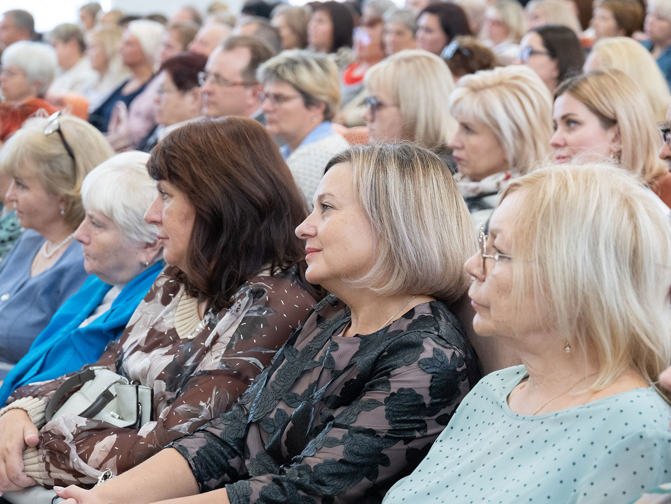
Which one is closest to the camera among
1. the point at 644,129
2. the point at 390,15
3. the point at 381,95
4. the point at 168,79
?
the point at 644,129

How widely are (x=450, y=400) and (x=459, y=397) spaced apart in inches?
1.0

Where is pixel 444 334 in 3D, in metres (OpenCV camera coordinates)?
(0.21, 0.16, 1.45)

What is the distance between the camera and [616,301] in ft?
3.86

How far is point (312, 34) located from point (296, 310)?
4.85 m

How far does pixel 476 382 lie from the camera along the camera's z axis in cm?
151

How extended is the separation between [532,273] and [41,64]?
4.96 m

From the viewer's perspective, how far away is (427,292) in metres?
1.57

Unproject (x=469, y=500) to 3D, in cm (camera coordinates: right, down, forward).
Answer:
(21, 40, 121)

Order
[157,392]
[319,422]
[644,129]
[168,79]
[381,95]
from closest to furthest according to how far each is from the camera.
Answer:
[319,422] → [157,392] → [644,129] → [381,95] → [168,79]

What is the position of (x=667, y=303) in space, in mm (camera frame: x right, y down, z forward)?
(508, 79, 1150)

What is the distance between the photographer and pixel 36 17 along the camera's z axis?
11.6 meters

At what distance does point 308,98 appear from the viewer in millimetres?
3681

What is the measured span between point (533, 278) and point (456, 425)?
34 cm

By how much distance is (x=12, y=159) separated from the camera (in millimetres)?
2728

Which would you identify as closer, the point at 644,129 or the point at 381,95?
the point at 644,129

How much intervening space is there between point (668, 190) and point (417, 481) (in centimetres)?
167

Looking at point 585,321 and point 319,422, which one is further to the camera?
point 319,422

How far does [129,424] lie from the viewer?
1854 mm

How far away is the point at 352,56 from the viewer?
6.03 meters

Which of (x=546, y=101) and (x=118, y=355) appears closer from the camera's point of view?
(x=118, y=355)

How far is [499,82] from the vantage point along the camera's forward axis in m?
2.98

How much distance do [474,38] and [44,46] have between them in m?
3.10
